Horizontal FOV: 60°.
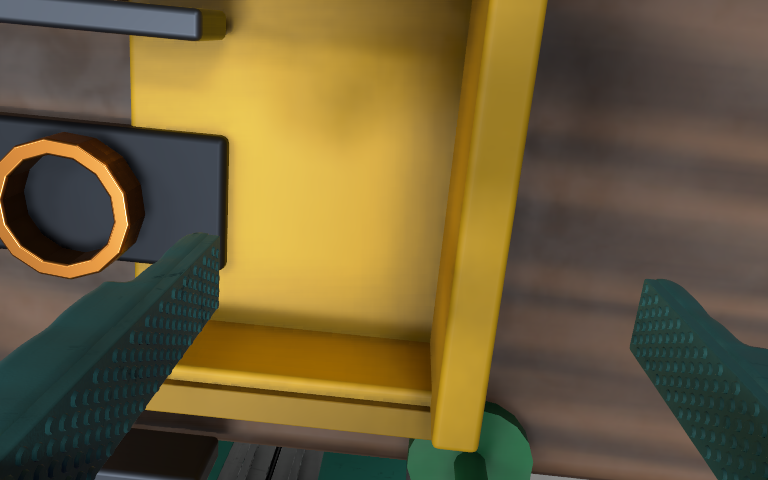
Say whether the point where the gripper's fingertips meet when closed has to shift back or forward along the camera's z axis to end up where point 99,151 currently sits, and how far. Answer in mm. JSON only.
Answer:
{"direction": "forward", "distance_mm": 107}

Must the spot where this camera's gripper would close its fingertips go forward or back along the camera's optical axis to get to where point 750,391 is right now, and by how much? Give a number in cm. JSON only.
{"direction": "back", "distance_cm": 6.9}

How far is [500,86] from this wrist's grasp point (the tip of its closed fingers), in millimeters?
81

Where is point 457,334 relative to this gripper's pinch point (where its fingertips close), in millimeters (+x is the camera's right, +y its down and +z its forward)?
(16, 21, 58)

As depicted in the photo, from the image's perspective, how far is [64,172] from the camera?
33.1 centimetres

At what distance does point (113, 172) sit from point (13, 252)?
66mm

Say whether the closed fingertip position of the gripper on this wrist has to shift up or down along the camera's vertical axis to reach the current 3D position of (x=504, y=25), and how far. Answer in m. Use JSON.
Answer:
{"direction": "up", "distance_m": 0.090}

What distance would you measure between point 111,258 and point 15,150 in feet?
0.21

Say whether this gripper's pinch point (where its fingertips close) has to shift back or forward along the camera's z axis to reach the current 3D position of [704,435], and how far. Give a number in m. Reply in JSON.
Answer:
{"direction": "back", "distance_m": 0.052}

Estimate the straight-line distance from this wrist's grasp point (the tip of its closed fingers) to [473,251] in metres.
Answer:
0.05

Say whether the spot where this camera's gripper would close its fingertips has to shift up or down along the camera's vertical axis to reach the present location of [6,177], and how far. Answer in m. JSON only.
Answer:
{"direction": "up", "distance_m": 0.045}

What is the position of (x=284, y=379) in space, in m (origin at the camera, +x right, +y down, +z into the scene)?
(-0.046, 0.065, 0.310)

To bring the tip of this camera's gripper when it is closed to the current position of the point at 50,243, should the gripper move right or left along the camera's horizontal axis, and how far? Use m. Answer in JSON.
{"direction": "left", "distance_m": 0.182}

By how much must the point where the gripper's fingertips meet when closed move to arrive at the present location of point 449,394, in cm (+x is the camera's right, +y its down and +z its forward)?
(1.3, 4.7, 6.6)

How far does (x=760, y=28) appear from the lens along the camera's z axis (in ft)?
1.02

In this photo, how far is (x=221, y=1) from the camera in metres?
0.31

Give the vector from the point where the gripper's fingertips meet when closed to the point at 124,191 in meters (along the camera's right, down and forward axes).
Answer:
(-0.134, -0.039, 0.105)

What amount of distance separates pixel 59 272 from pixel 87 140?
0.216ft

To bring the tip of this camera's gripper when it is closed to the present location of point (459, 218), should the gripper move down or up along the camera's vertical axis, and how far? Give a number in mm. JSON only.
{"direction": "up", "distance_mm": 25}

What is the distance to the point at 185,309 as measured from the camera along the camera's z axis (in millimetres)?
175
